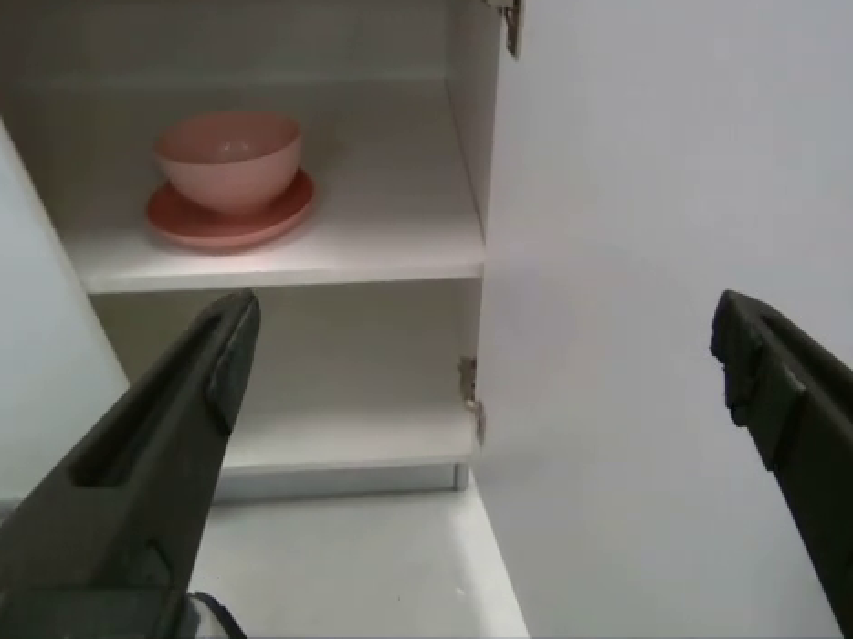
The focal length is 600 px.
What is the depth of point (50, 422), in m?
0.627
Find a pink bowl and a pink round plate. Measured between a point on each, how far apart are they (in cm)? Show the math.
Pink bowl: at (229, 139), depth ≈ 63.6 cm
Pink round plate: at (205, 230), depth ≈ 55.6 cm
Offset in the image plane ≈ 11.1 cm
Depth offset = 63.6 - 55.6 = 8.0 cm
Straight-line distance = √(offset in the image plane² + depth offset²) = √(11.1² + 8.0²) = 13.7 cm
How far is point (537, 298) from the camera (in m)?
0.413
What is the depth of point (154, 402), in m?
0.091
